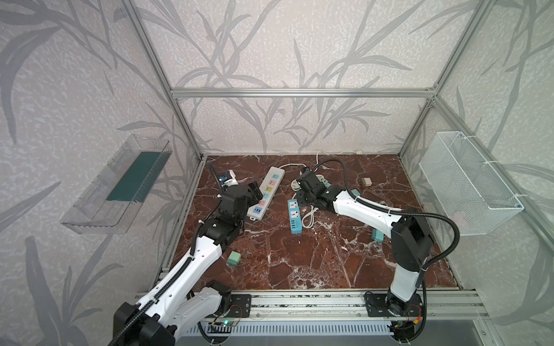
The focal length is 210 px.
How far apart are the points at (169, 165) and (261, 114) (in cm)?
50.7
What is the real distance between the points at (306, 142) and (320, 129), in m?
0.117
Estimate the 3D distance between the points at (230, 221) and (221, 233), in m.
0.051
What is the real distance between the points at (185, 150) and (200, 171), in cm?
13.6
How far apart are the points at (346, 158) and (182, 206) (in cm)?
93.0
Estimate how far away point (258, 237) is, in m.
0.926
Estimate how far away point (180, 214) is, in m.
1.061
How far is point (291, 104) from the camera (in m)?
1.048
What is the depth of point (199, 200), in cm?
104.8
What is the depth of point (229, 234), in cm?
54.8
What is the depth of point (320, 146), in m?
1.262
